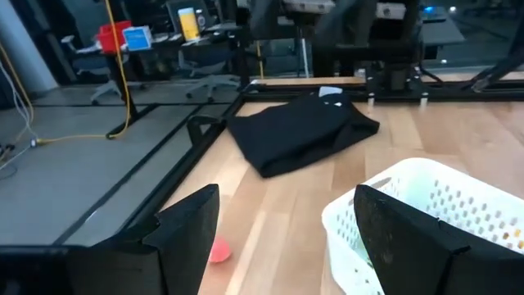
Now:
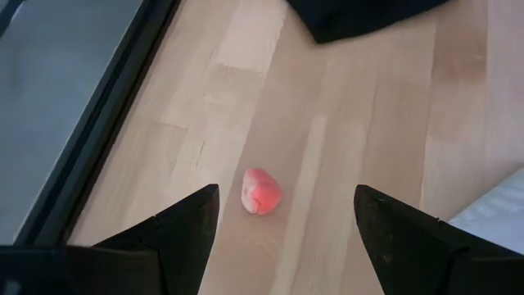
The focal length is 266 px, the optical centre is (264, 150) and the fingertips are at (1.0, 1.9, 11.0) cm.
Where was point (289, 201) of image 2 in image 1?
[238, 257]
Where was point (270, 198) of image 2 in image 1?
[224, 253]
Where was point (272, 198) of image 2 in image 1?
[225, 253]
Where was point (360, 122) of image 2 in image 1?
[286, 212]
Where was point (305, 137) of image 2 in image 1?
[252, 223]
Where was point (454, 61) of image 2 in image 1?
[346, 177]
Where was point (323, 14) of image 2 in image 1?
[264, 162]
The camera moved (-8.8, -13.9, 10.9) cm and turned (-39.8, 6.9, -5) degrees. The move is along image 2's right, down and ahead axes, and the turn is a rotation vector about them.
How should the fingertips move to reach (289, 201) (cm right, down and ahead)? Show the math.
Match in image 1: (238, 257)
Lens distortion: small
With the camera's turn undone = (238, 257) rotated by (39.8, -6.9, 5) degrees = (204, 60)
Disparity in y = 60 - 201 = -141 px
Pixels from centre = 60 - 150 = -90 px
Depth = (focal length * move down - pixels from centre * move ahead) / disparity = (266 * (-13.9) - (-90) * 10.9) / (-141) = (-3697.4 - (-981)) / (-141) = -2716.4 / (-141) = 19.3 cm
Right of the camera = (x - centre x) * depth / focal length = (289 - 264) * 19.3 / 266 = 1.8 cm
Down from the camera = (y - centre y) * depth / focal length = (201 - 150) * 19.3 / 266 = 3.7 cm
From the fingertips = (right, down, depth) - fingertips = (1.8, 3.7, 19.3) - (1.0, 1.9, 11.0) = (0.8, 1.8, 8.3) cm
If I closed now, would that point be between the fingertips? no
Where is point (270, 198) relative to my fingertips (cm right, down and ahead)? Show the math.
Match in image 1: (224, 253)
Lens distortion: small
With the camera's turn undone = (224, 253) rotated by (39.8, -6.9, 5) degrees = (189, 55)
Disparity in y = 55 - 198 = -143 px
Pixels from centre = 55 - 150 = -95 px
Depth = (focal length * move down - pixels from centre * move ahead) / disparity = (266 * (-13.9) - (-95) * 10.9) / (-143) = (-3697.4 - (-1035.5)) / (-143) = -2661.9 / (-143) = 18.6 cm
Right of the camera = (x - centre x) * depth / focal length = (270 - 264) * 18.6 / 266 = 0.4 cm
Down from the camera = (y - centre y) * depth / focal length = (198 - 150) * 18.6 / 266 = 3.4 cm
From the fingertips = (right, down, depth) - fingertips = (0.4, 3.4, 18.6) - (1.0, 1.9, 11.0) = (-0.6, 1.5, 7.6) cm
If I closed now, would that point be between the fingertips? no
